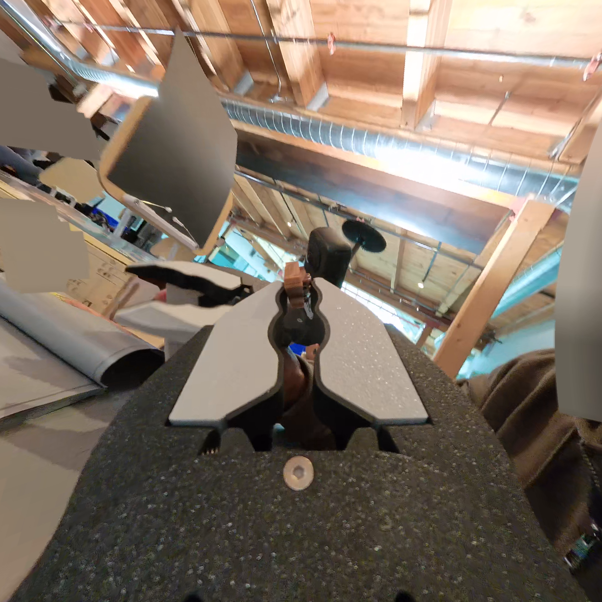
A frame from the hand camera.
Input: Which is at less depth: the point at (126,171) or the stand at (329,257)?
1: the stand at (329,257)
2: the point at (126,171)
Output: 1
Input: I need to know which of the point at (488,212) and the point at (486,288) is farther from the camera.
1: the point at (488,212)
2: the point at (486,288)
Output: 1
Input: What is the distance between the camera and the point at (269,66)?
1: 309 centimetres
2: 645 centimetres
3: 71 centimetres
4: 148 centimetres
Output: 1
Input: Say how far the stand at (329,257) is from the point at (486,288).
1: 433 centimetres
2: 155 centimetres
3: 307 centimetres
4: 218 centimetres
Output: 4
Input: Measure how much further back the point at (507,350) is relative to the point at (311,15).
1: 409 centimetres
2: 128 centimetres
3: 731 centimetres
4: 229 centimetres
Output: 4
